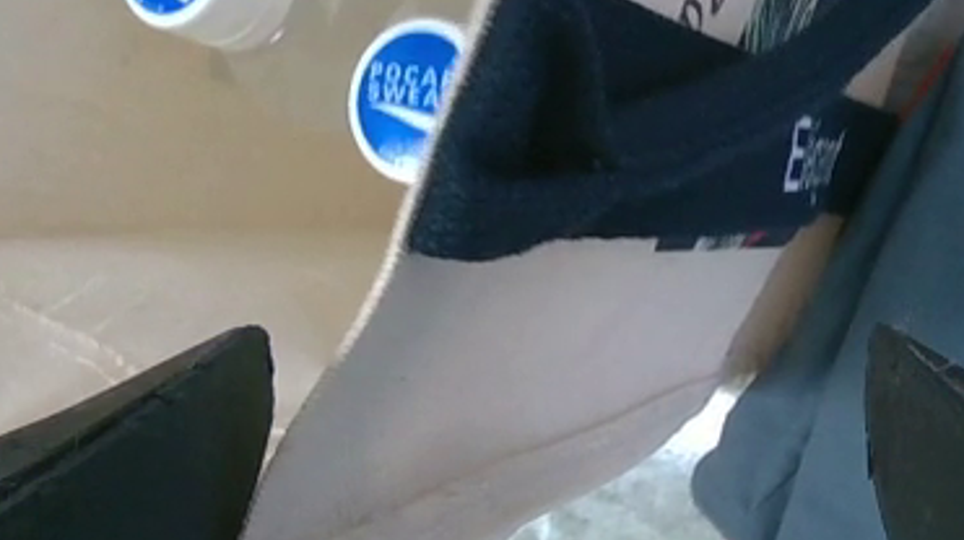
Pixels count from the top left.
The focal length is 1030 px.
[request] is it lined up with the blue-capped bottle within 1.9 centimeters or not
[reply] no
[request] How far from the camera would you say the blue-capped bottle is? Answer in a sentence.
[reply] From the lens, the blue-capped bottle is about 18.1 centimeters away.
